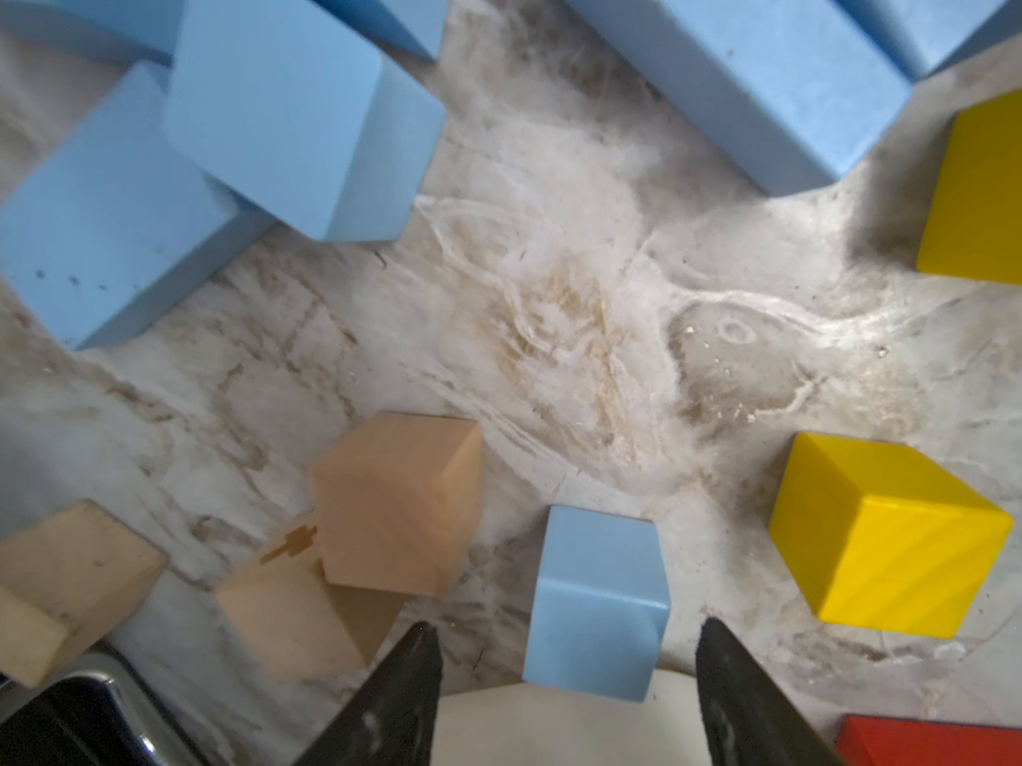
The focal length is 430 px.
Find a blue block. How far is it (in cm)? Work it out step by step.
Position in the image: (599, 618)
Endpoints: (535, 592), (668, 616)
Size in pixels = √((668 − 535)² + (616 − 592)²) = 135 px
Physical size ≈ 2.9 cm
Depth = focal length × physical size / size in pixels = 430 × 2.9 / 135 = 9.2 cm
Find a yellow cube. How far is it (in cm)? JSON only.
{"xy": [889, 538], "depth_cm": 8.4}
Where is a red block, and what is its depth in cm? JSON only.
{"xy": [876, 740], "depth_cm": 13.0}
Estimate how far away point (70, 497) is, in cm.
13.3
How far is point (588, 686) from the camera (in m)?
0.096
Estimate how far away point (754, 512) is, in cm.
11.7
